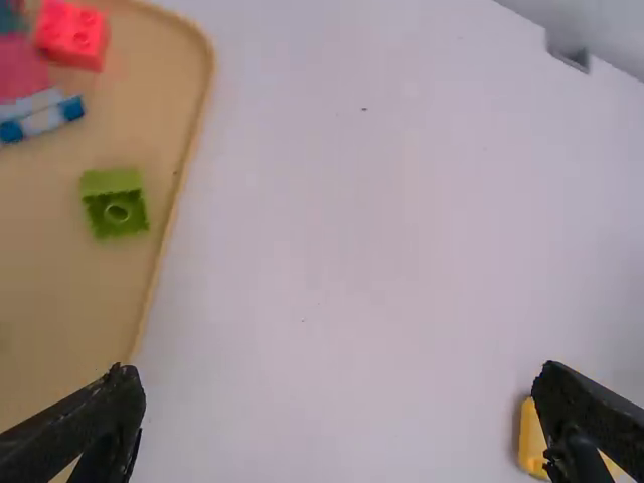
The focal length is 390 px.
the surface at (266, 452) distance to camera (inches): 10
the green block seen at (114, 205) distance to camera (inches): 9
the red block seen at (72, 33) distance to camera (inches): 9
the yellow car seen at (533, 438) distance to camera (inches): 12
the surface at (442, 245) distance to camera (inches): 13
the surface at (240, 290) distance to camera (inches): 10
